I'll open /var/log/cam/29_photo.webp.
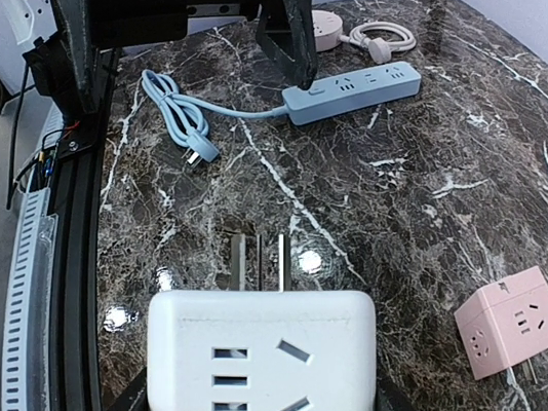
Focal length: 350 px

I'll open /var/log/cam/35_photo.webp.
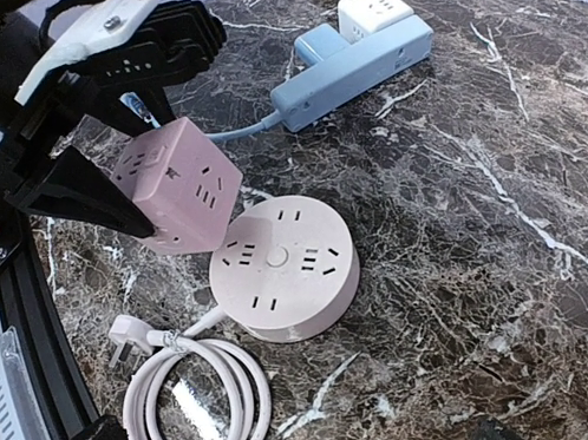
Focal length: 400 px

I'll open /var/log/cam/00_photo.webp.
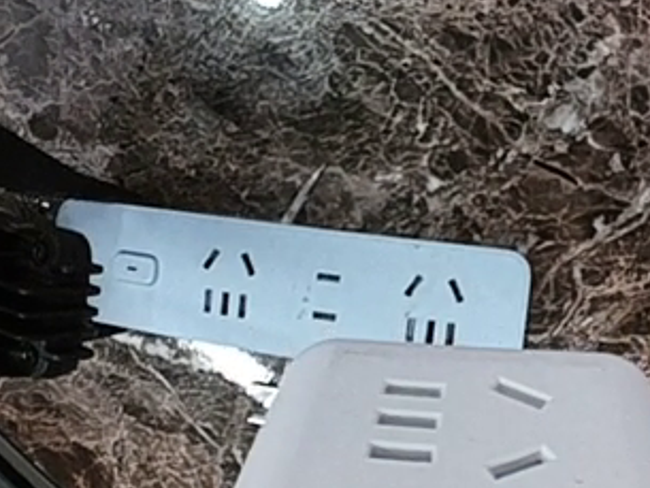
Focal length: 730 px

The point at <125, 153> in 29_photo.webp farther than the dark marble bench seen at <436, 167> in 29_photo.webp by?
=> That's about 2.9 inches.
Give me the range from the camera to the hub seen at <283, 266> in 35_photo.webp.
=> Its depth is about 10.3 inches.
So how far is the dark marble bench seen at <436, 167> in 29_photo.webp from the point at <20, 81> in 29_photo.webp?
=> The distance is about 30.6 inches.
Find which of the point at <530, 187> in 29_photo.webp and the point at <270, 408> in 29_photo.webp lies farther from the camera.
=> It would be the point at <530, 187> in 29_photo.webp.
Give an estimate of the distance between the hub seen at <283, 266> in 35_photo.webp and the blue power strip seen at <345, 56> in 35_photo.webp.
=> ~8.0 inches
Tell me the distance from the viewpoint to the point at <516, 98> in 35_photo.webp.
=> The point at <516, 98> in 35_photo.webp sits about 12.6 inches away.
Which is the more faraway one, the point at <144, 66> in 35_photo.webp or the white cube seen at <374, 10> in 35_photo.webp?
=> That would be the white cube seen at <374, 10> in 35_photo.webp.
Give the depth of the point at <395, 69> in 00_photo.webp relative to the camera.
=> 10.2 inches or so.
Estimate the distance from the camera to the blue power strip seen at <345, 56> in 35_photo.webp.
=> The camera is 13.5 inches from the blue power strip seen at <345, 56> in 35_photo.webp.
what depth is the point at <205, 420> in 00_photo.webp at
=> It's roughly 11.1 inches from the lens.
